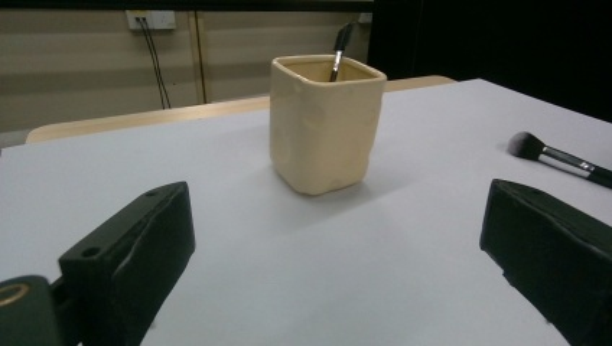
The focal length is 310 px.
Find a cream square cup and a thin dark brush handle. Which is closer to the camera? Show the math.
Cream square cup: pixel (325, 123), depth ~ 24.5 cm
Thin dark brush handle: pixel (339, 46), depth ~ 30.1 cm
Compare the depths: 24.5 < 30.1
Closer: cream square cup
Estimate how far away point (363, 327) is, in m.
0.191
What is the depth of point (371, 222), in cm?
27.0
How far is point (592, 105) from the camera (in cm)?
86.1
